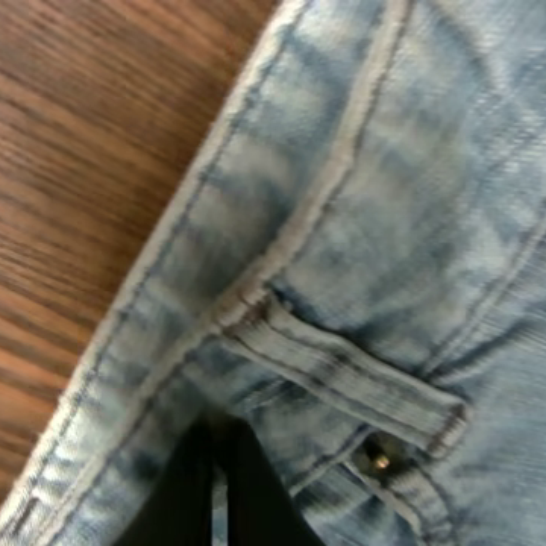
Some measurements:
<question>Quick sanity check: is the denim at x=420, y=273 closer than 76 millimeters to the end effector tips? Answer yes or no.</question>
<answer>yes</answer>
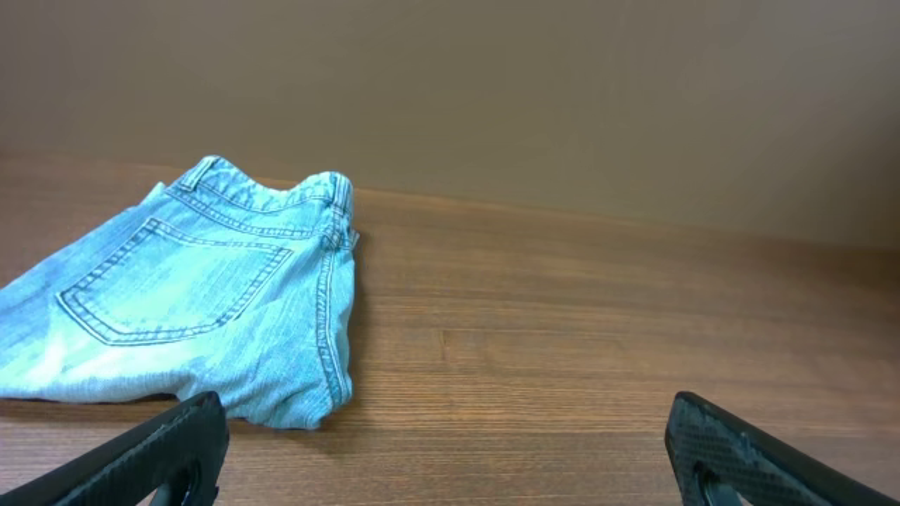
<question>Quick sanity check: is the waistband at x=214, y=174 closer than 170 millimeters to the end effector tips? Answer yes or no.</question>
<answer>no</answer>
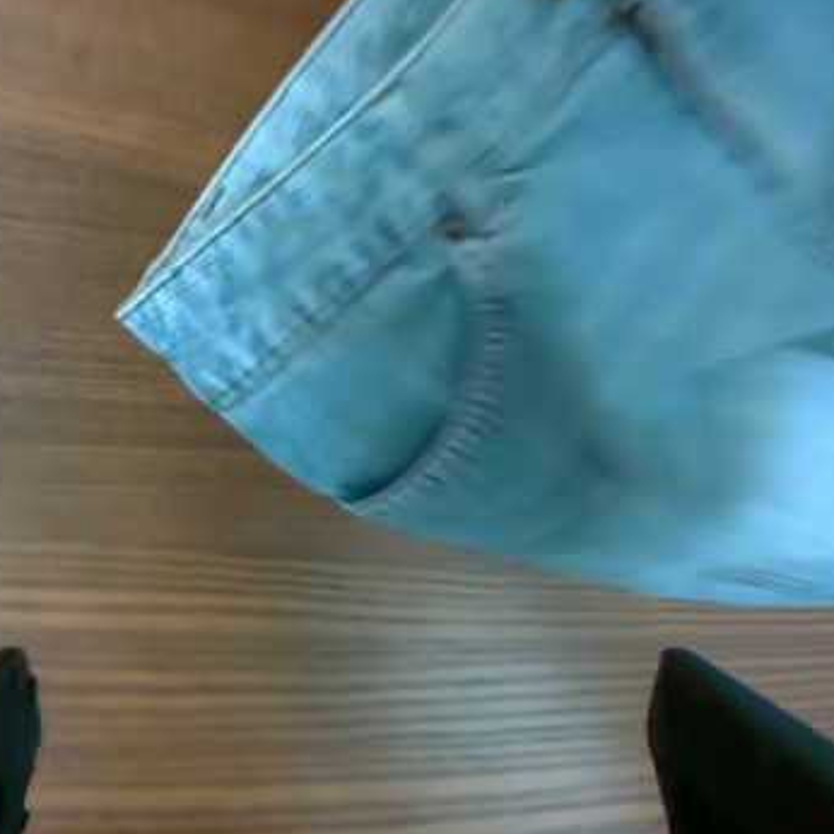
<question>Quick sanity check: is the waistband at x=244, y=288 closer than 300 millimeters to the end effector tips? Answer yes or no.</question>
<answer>yes</answer>
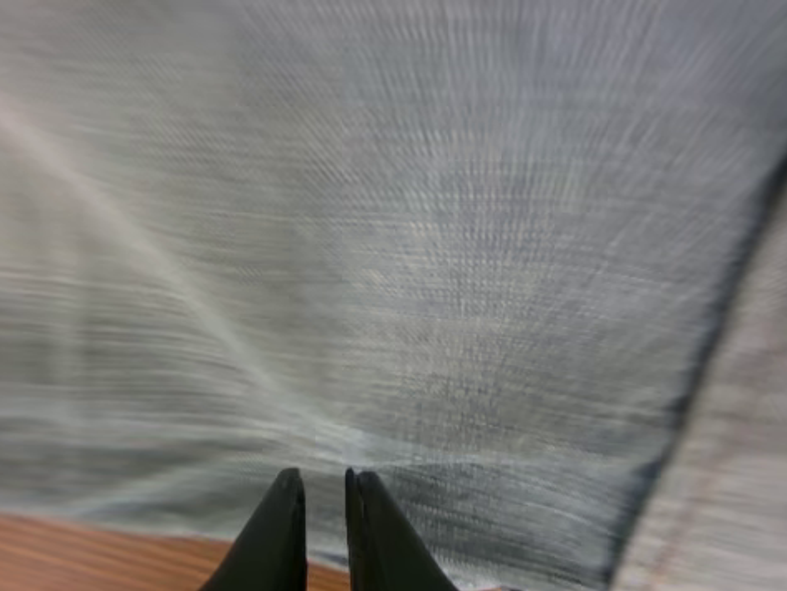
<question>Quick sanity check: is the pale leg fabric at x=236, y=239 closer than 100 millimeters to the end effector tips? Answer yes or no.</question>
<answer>yes</answer>
